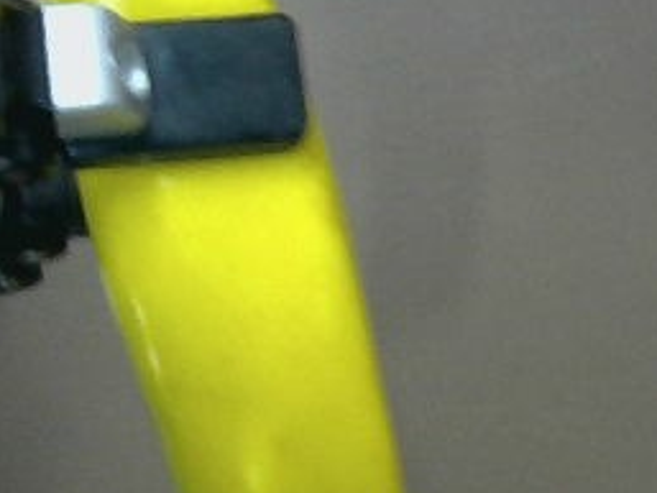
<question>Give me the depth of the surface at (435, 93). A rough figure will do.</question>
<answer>around 43cm</answer>
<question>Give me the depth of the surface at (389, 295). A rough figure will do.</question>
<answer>around 44cm</answer>
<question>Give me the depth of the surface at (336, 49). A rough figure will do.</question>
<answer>around 45cm</answer>
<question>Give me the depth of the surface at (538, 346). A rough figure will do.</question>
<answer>around 41cm</answer>
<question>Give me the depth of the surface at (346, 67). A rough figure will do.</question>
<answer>around 45cm</answer>
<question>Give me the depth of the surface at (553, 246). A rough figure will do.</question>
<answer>around 40cm</answer>
